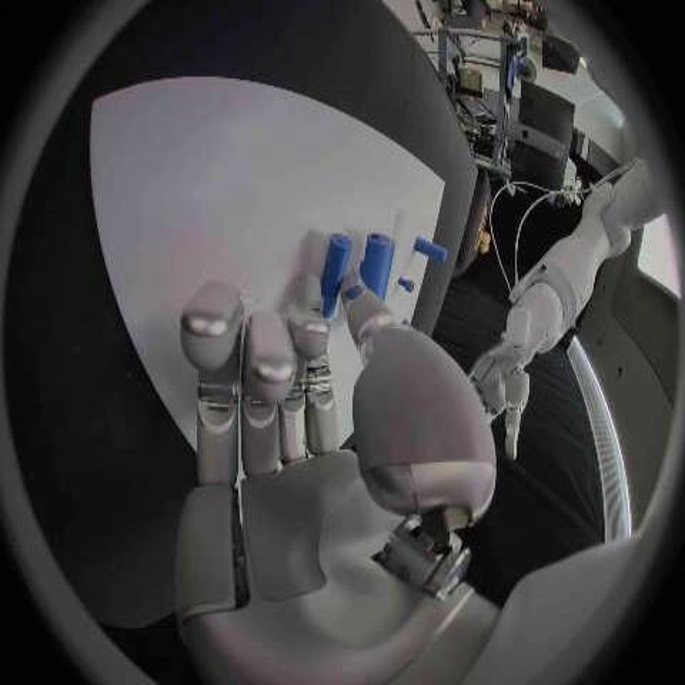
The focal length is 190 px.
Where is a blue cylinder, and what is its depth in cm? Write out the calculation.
Location: (377, 264)
Opposite edges: (362, 262), (390, 268)
Apparent size = sqrt((390 - 362)^2 + (268 - 262)^2) = 29 px
True size: about 2.1 cm
Distance from the camera = focal length * true size / apparent size = 190 * 2.1 / 29 = 13.8 cm
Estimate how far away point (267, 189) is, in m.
0.083
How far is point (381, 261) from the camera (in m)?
0.128
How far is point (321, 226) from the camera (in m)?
0.118
